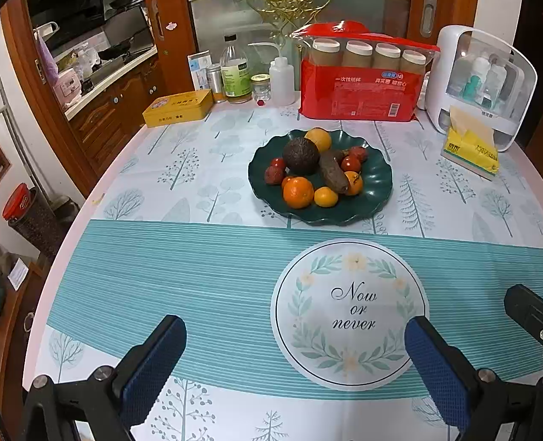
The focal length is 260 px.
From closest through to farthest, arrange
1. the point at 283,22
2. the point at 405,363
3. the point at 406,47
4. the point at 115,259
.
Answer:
the point at 405,363 < the point at 115,259 < the point at 406,47 < the point at 283,22

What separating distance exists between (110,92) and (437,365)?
5.891 feet

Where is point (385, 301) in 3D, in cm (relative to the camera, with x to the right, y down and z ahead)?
(14.4, 10.1, 29.6)

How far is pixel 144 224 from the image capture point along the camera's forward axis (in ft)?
1.367

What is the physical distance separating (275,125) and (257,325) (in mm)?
440

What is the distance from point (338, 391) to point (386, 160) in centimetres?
41.4

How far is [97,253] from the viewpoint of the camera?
38.9 cm

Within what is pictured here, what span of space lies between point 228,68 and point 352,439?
0.760 meters

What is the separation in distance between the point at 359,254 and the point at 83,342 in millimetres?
431

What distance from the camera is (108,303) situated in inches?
12.87

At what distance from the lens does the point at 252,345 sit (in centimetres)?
27.9

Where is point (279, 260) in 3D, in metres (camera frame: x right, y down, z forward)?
(0.010, 0.054, 0.349)

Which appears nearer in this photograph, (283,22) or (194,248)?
(194,248)

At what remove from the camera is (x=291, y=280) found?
32.9cm

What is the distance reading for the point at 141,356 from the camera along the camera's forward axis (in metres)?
0.076

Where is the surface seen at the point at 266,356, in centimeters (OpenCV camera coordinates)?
(-0.7, 15.4, 27.0)

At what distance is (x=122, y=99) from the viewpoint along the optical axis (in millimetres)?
1371

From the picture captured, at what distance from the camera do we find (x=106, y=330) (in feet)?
0.983

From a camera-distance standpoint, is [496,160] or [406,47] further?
[406,47]

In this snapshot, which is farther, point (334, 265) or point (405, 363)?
point (334, 265)

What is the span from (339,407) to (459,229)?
333 mm

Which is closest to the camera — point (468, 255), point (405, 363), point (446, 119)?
point (405, 363)

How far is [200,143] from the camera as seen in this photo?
556mm
